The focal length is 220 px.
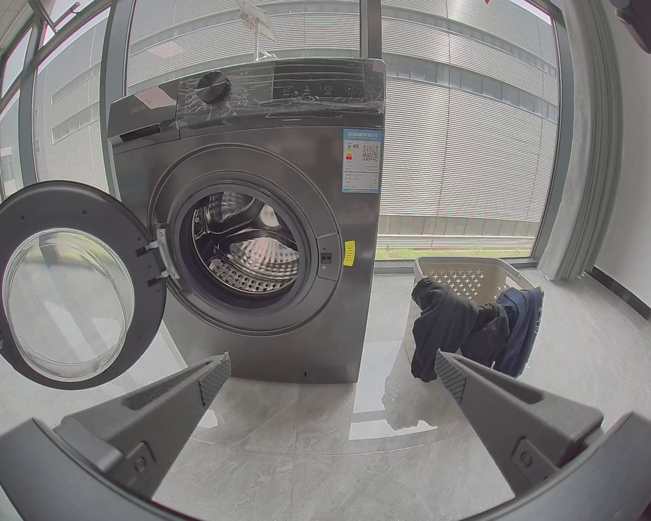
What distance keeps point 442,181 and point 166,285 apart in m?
1.366

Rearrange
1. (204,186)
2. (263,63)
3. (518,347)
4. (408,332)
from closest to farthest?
(263,63) < (204,186) < (518,347) < (408,332)

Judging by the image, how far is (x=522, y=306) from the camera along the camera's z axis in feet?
1.486

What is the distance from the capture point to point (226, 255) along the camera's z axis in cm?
70.5

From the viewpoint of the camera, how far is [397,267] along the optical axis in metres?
1.270

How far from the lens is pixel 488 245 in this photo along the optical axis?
1.331 metres

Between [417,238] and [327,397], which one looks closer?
[327,397]

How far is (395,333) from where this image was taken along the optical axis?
859mm

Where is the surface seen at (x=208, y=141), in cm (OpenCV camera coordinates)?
(-21.4, -21.3, 33.2)

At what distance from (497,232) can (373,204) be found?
145.0 centimetres

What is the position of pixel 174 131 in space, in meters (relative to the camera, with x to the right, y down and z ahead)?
(-0.286, -0.239, 0.317)

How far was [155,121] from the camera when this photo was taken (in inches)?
11.78

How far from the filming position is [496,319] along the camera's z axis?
0.470 meters

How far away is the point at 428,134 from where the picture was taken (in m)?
0.996

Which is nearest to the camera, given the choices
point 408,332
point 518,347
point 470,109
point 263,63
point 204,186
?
point 263,63

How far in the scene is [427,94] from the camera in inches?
34.97

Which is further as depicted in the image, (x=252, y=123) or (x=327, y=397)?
(x=327, y=397)

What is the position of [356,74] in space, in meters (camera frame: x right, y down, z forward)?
(0.050, -0.300, 0.278)

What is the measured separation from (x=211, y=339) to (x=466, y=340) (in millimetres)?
713

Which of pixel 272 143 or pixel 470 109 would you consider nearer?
pixel 272 143

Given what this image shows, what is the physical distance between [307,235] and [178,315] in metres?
0.437

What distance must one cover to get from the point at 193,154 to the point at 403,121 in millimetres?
1045

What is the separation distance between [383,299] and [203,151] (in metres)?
0.976
